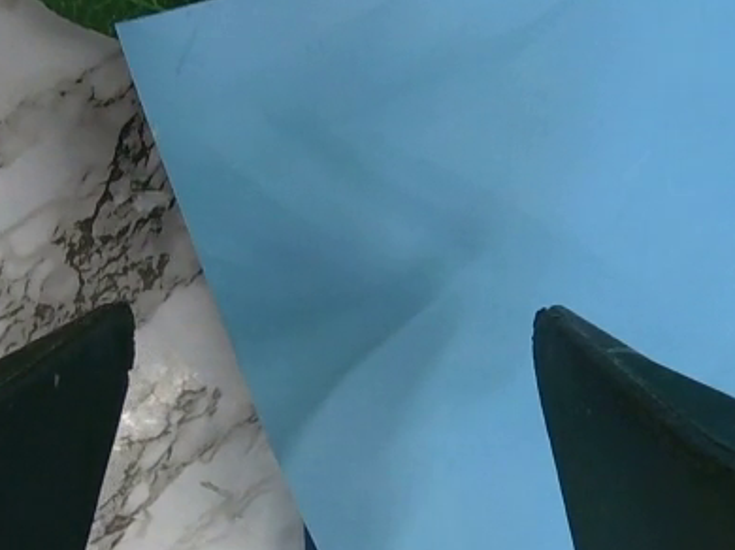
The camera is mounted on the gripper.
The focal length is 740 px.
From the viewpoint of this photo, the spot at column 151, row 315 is 189 millimeters away.
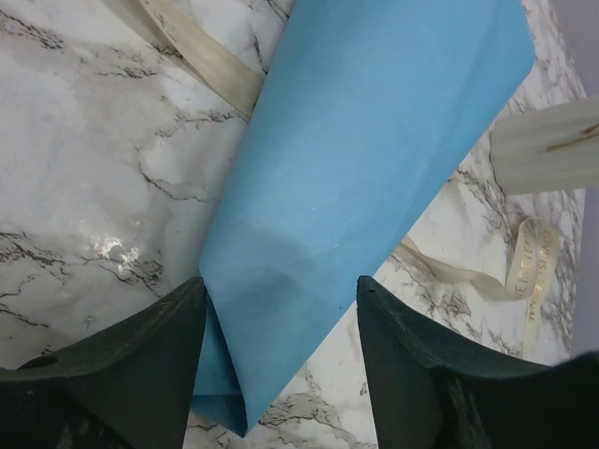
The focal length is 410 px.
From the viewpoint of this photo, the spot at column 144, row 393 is 86 millimeters away.
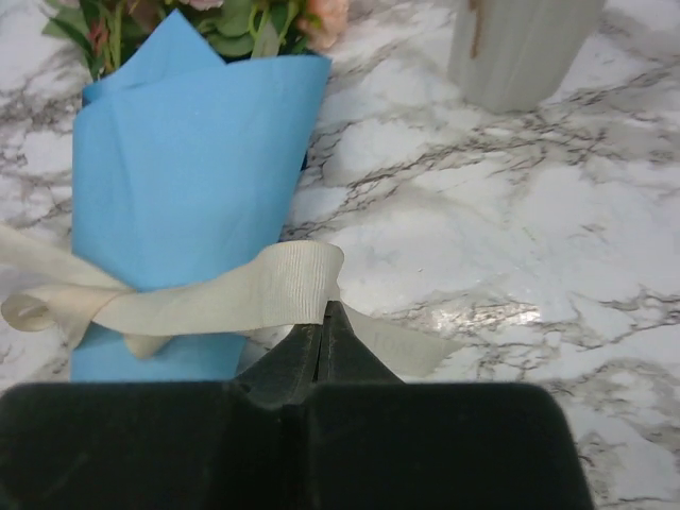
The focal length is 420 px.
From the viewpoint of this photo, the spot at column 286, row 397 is 70 millimeters away.
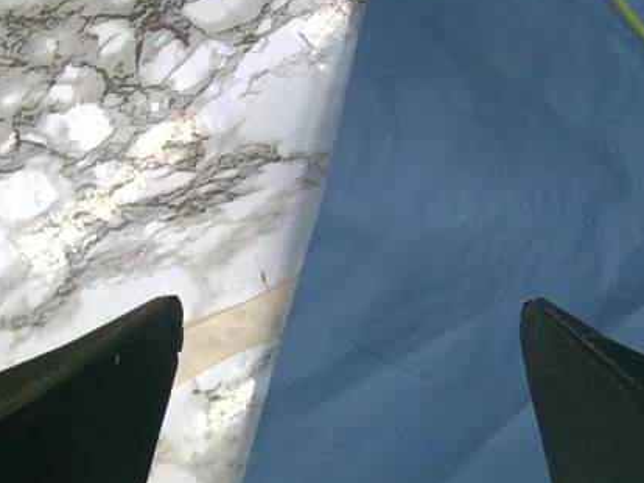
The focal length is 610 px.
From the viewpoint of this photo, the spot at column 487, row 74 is 329 millimeters away.
